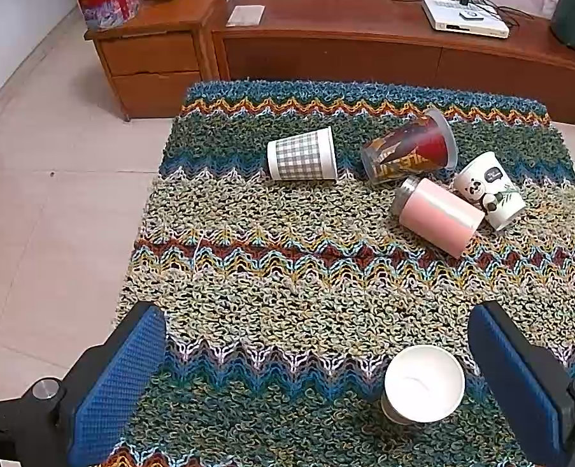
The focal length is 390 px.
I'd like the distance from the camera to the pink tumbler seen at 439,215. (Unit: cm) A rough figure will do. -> I'd say 42 cm.
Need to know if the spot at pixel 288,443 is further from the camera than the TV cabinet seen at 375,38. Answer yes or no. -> No.
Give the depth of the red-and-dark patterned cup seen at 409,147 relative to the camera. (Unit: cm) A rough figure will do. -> About 47 cm from the camera.
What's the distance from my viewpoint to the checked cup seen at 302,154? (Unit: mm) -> 483 mm or so.
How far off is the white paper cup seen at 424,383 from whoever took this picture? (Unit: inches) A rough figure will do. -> That's 12 in.
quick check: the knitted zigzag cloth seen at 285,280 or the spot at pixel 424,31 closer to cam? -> the knitted zigzag cloth seen at 285,280
